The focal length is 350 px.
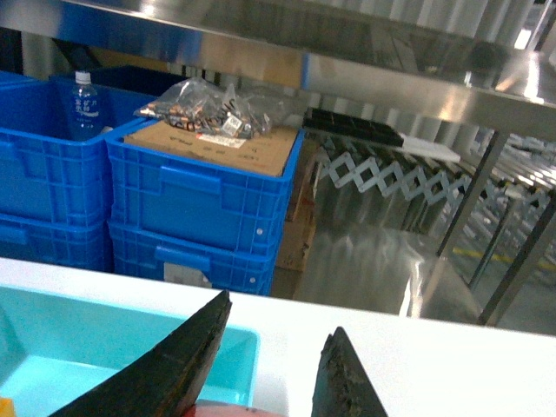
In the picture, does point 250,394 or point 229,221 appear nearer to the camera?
point 250,394

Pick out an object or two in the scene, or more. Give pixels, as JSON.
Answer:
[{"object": "shelf", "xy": [348, 52]}, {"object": "red block", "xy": [225, 408]}]

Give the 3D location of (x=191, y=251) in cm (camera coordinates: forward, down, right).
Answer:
(63.6, 6.3, -16.7)

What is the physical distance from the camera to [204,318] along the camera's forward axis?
86mm

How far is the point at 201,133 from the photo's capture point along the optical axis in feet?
2.275

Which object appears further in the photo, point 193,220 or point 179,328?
point 193,220

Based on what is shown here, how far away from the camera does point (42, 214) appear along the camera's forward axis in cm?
58.5

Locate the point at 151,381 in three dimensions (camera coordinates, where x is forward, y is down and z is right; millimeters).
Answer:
(65, 31, -25)

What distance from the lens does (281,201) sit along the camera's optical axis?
588 mm

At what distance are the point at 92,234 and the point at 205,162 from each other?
0.809 ft

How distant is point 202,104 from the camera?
755 mm

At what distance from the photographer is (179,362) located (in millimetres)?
70

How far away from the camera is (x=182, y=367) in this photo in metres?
0.069

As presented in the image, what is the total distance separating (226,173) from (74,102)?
1.812 ft

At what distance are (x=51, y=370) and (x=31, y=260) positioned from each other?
0.290 metres

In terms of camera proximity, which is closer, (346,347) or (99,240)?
(346,347)

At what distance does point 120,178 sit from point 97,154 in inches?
2.15

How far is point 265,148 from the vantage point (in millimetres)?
690
